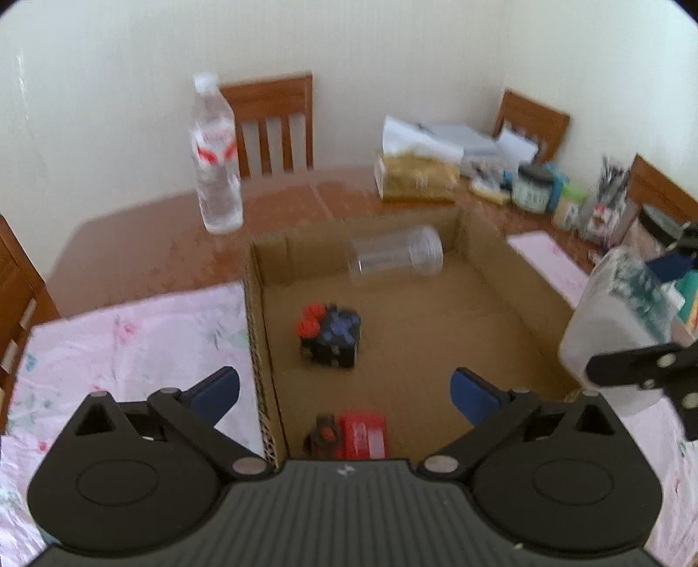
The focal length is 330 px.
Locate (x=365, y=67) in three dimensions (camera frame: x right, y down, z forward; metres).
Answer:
(0.075, -0.849, 1.009)

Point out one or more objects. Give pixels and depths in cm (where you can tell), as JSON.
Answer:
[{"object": "cardboard box", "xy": [258, 349], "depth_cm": 20.5}, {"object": "red toy car", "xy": [360, 436]}]

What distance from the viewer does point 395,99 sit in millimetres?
1130

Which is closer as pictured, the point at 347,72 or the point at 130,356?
the point at 130,356

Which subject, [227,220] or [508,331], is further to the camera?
[227,220]

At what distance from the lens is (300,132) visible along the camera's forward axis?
42.05 inches

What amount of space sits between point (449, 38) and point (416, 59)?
0.19 metres

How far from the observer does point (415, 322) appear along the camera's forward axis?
0.974 feet

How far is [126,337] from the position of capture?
283 mm

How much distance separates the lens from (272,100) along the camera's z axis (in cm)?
95.0

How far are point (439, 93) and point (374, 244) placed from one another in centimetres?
122.9

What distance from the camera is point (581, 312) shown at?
125 millimetres

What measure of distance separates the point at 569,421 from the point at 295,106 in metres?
1.17

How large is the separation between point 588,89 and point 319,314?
4.279 ft

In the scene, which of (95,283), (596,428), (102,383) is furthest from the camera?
(95,283)

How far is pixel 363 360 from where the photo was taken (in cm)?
26.3

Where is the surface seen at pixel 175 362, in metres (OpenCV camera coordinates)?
(-0.159, 0.064, 0.268)

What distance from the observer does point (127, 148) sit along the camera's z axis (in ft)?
2.92
